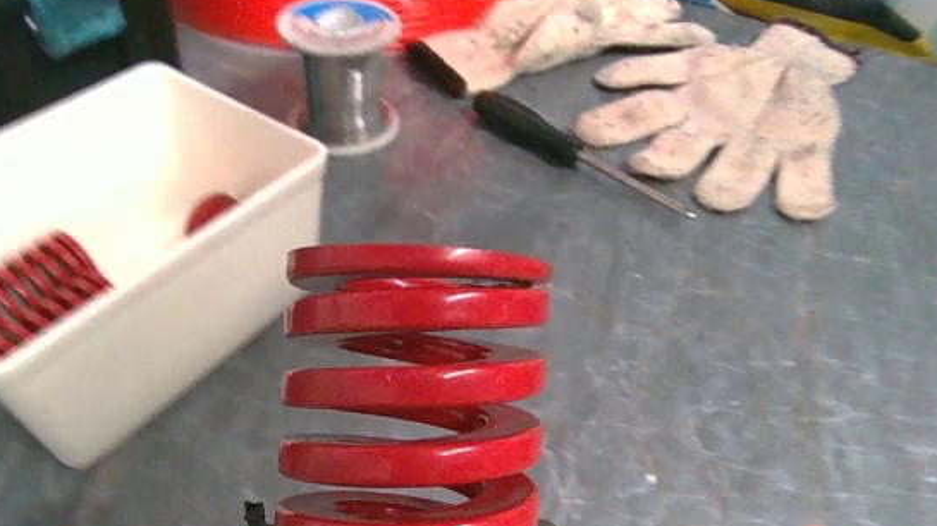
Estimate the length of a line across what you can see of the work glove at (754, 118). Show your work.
Physical span ≈ 13.3 cm
Edge pixels: (624, 98), (838, 131)
Span in the image = √((838 - 624)² + (131 - 98)²) = 217 px
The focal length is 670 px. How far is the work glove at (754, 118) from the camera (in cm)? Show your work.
Depth = focal length × physical span / span in the image = 670 × 13.3 / 217 = 41.1 cm
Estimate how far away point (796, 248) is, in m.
0.351
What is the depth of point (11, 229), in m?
0.291
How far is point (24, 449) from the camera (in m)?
0.257
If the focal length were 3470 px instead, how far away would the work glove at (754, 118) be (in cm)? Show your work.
Depth = focal length × physical span / span in the image = 3470 × 13.3 / 217 = 212.7 cm
